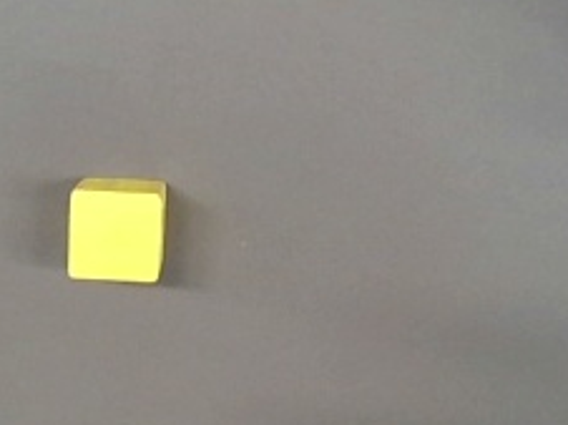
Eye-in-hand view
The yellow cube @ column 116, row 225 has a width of 2.0 inches.
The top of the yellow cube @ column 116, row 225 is 2.0 inches above the table.
